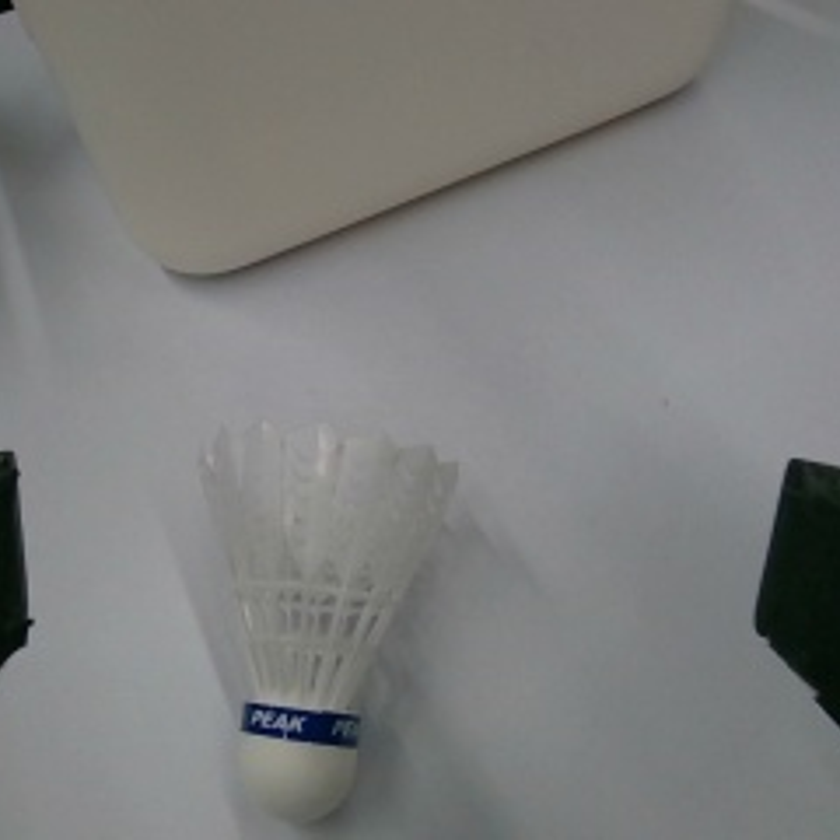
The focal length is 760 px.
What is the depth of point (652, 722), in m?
0.169
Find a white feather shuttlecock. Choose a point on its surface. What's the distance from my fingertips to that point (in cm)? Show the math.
Where the fingertips would meet: pixel (373, 464), depth ≈ 11.2 cm
White feather shuttlecock: pixel (320, 596), depth ≈ 16.1 cm
Forward = object depth - fingertip depth = 16.1 - 11.2 = 4.9 cm
Right of the fingertips ≈ -0.7 cm
Down from the fingertips ≈ 3.1 cm
Straight-line distance = sqrt(forward^2 + right^2 + down^2) = sqrt(4.9^2 + (-0.7)^2 + 3.1^2) = 5.8 cm
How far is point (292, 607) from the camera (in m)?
0.161
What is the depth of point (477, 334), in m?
0.244
